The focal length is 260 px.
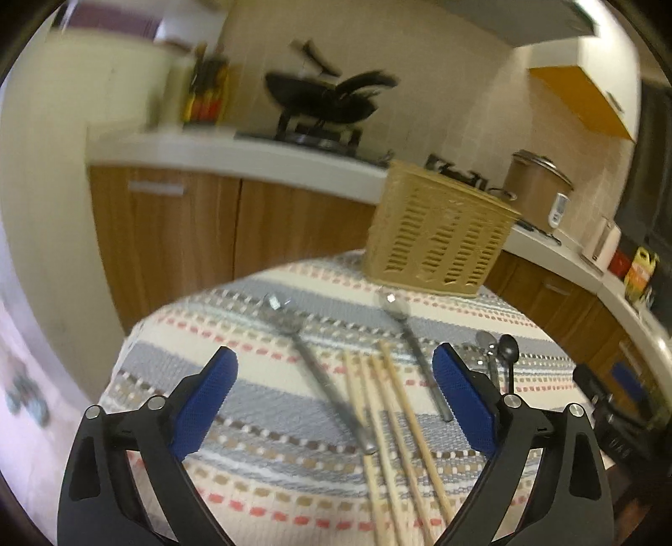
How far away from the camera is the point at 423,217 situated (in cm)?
27.8

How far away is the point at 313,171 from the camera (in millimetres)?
372

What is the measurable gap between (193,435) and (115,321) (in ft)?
2.60

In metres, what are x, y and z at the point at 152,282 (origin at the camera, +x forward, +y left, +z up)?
(0.504, 0.434, -0.009)

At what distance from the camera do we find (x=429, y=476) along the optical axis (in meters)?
0.14

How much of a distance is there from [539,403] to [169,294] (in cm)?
71.4

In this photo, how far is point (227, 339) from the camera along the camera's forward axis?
0.21m

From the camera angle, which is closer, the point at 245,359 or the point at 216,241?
the point at 245,359

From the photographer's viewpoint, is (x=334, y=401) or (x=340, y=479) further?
(x=334, y=401)

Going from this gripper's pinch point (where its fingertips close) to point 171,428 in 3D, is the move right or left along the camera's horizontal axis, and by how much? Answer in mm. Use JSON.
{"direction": "left", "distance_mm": 48}

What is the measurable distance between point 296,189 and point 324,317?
24.6cm

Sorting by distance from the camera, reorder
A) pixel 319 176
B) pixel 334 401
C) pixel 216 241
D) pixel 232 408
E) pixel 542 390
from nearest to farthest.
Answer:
pixel 232 408 < pixel 334 401 < pixel 542 390 < pixel 319 176 < pixel 216 241

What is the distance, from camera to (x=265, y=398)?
0.17m

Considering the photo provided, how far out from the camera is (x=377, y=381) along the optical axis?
0.20 meters

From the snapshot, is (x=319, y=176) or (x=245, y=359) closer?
(x=245, y=359)

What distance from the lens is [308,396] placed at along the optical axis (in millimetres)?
181

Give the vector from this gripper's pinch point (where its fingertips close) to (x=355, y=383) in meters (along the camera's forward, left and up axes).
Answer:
(0.069, -0.017, -0.051)

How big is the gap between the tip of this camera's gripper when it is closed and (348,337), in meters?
0.11

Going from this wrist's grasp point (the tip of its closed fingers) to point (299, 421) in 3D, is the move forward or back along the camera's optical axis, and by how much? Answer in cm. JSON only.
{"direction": "forward", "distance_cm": 3.2}

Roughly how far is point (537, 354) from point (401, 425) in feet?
0.84

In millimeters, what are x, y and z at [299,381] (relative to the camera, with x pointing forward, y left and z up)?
(191, 28, -81)

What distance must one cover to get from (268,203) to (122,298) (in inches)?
20.50

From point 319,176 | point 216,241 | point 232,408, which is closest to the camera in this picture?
point 232,408

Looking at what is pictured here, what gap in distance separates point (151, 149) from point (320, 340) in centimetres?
43.5

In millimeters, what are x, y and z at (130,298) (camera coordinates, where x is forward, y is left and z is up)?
(533, 550, -55)

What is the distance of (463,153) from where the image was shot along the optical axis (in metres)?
0.87

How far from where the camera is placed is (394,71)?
0.71m
